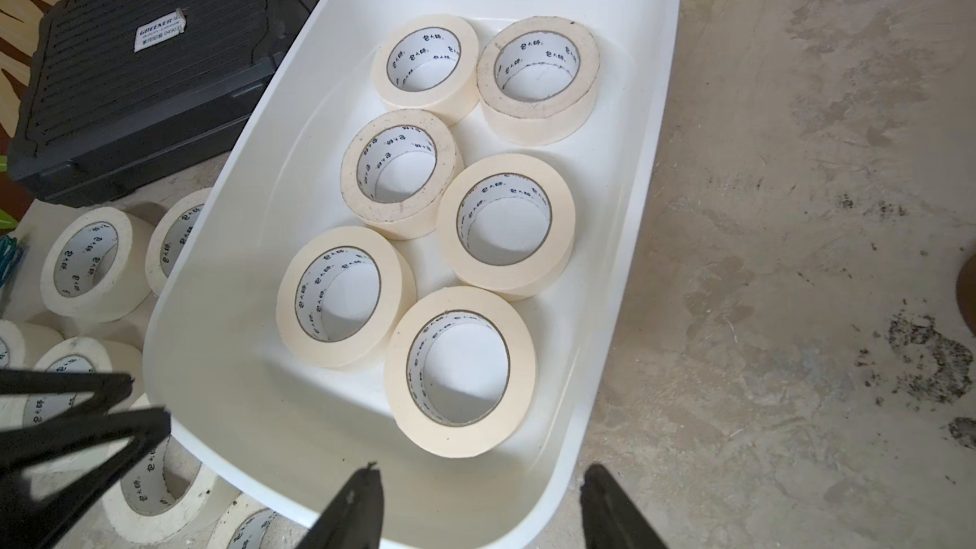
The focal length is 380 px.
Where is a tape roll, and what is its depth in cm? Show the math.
Pixel: (541, 60)
Endpoints: (538, 16), (538, 144)
Size in the image = 144 − 16 = 128 px
True size ≈ 12.3 cm
Depth = focal length × true size ÷ size in the image = 380 × 12.3 ÷ 128 = 36.5 cm
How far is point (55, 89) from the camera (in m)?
0.442
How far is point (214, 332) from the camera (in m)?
0.328
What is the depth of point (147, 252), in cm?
38.8
